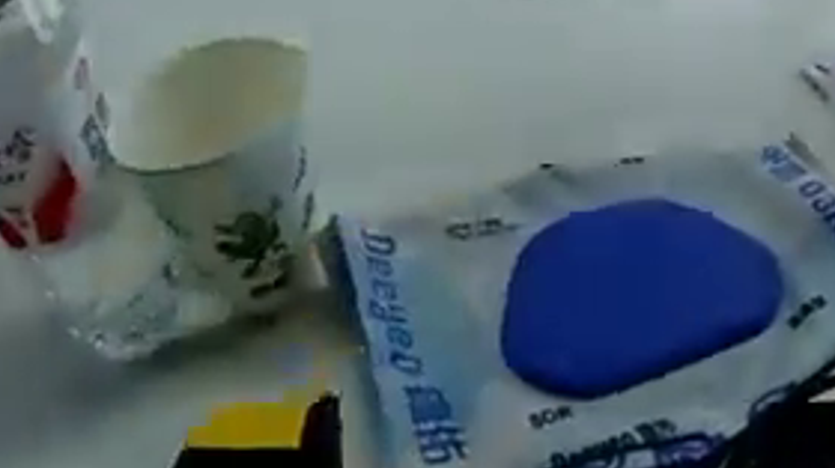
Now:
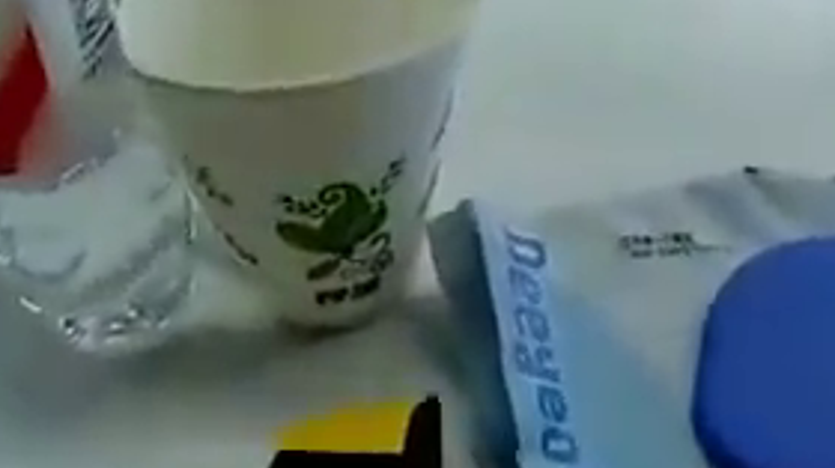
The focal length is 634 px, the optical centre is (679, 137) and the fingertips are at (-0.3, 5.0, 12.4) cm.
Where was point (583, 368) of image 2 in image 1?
[423, 315]
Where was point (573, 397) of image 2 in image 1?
[417, 333]
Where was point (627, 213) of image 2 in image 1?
[454, 209]
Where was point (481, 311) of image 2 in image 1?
[346, 284]
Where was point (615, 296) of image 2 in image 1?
[446, 266]
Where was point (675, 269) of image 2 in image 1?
[489, 244]
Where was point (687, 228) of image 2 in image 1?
[496, 214]
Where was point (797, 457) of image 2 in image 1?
[581, 365]
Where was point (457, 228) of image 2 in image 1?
[331, 235]
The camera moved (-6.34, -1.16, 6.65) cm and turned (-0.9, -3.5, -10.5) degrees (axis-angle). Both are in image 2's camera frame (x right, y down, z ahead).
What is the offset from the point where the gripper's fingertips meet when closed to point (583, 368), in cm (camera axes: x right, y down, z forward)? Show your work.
Match in image 1: (423, 315)
Lens distortion: too large to triangulate
Estimated depth ≈ 13.7 cm
Right of the camera ≈ -2.2 cm
Down from the camera ≈ 5.3 cm
Offset = (right, down, depth) - fingertips = (-2.2, 5.3, 13.7) - (-0.3, 5.0, 12.4) = (-1.9, 0.3, 1.3) cm
Between the fingers? maybe
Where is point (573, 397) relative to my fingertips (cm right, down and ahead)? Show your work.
Match in image 1: (417, 333)
Lens distortion: too large to triangulate
Estimated depth ≈ 13.0 cm
Right of the camera ≈ -2.4 cm
Down from the camera ≈ 5.7 cm
Offset = (right, down, depth) - fingertips = (-2.4, 5.7, 13.0) - (-0.3, 5.0, 12.4) = (-2.1, 0.7, 0.6) cm
Between the fingers? maybe
